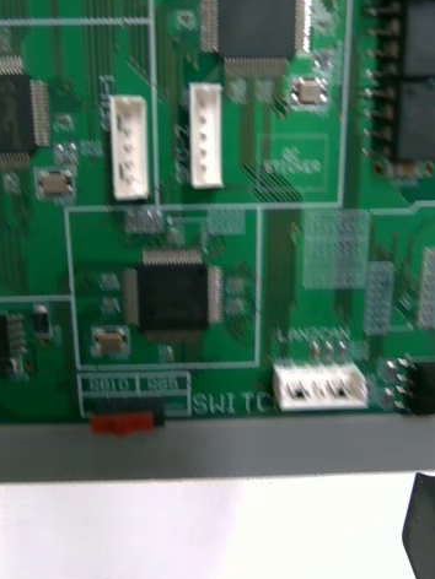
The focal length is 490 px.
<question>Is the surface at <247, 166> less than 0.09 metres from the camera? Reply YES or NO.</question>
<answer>YES</answer>
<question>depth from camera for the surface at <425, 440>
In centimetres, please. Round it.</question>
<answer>About 8 centimetres</answer>
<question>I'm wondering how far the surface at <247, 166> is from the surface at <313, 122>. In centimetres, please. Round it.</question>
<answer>About 1 centimetre</answer>
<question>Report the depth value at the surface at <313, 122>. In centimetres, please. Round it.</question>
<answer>About 6 centimetres</answer>
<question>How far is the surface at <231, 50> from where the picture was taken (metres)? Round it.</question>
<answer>About 0.06 metres</answer>
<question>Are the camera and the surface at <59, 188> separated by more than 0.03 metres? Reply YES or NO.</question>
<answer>YES</answer>
